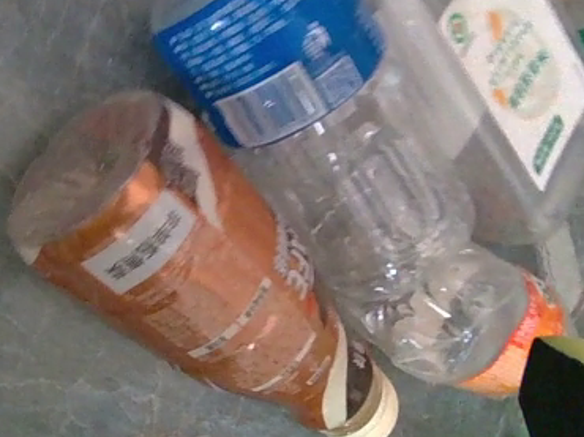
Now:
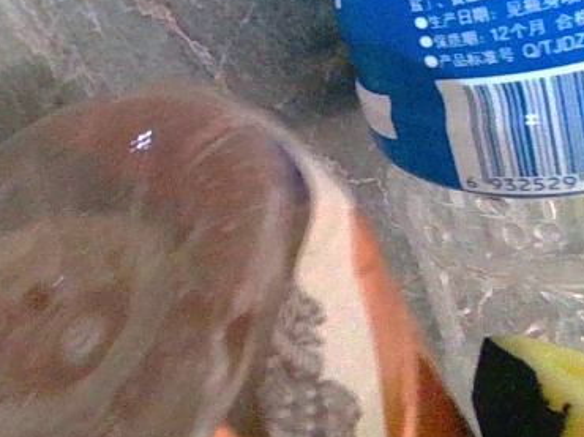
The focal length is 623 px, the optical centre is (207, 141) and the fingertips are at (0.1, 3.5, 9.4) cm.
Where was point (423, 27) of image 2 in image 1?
[199, 82]
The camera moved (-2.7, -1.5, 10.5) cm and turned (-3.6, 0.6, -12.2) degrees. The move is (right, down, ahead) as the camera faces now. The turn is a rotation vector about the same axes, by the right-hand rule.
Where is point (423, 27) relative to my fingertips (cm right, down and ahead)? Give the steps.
In image 1: (199, 82)
Lens distortion: small
Without the rotation = (199, 82) rotated by (3.6, -0.6, 12.2) degrees = (209, 41)
Shift in x = 209 - 423 = -214 px
Pixels from centre = 209 - 207 = 2 px
Depth = (focal length × move right - pixels from centre × move ahead) / shift = (623 × (-2.7) - 2 × 10.5) / (-214) = (-1682.1 - 21) / (-214) = -1703.1 / (-214) = 8.0 cm
Right of the camera = (x - centre x) × depth / focal length = (423 - 207) × 8.0 / 623 = 2.8 cm
Down from the camera = (y - centre y) × depth / focal length = (27 - 141) × 8.0 / 623 = -1.5 cm
From the fingertips = (right, down, depth) - fingertips = (2.8, -1.5, 8.0) - (0.1, 3.5, 9.4) = (2.7, -5.0, -1.4) cm
Would closing now pinch that exact spot? no
